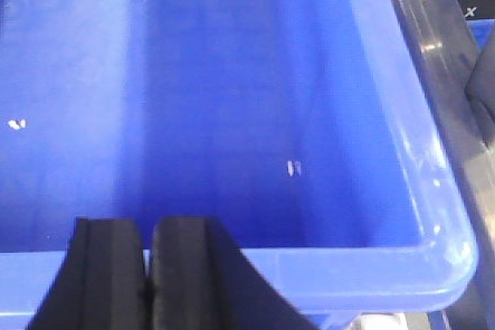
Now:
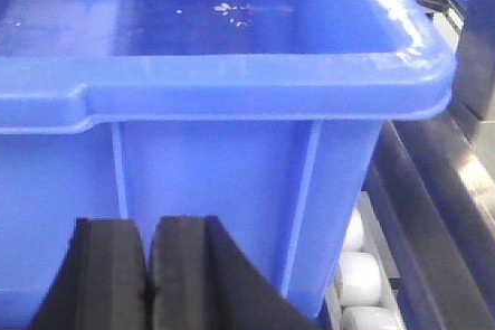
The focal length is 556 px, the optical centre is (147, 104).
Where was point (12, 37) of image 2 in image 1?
[25, 8]
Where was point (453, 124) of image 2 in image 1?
[473, 129]
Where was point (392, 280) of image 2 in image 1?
hidden
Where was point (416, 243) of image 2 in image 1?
hidden
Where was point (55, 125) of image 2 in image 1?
hidden
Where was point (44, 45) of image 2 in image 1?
[59, 18]
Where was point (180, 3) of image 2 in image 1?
out of view
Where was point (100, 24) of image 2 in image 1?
out of view
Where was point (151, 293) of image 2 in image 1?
on the gripper
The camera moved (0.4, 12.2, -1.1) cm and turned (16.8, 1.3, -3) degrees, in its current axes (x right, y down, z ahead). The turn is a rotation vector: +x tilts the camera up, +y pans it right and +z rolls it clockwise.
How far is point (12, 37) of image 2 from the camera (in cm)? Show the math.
Match in image 1: (25, 8)
Lens distortion: small
Without the rotation = (25, 8) rotated by (-16.8, -1.3, 3) degrees = (14, 166)
Shift in y = 166 − 37 = 129 px
Pixels from centre = 166 − 104 = 62 px
Depth = (focal length × move down − pixels from centre × move ahead) ÷ shift = (556 × 12.2 − 62 × (-1.1)) ÷ 129 = (6783.2 − (-68.2)) ÷ 129 = 6851.4 ÷ 129 = 53.1 cm
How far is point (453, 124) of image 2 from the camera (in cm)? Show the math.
Match in image 1: (473, 129)
Lens distortion: too large to triangulate
Estimated depth ≈ 36.7 cm
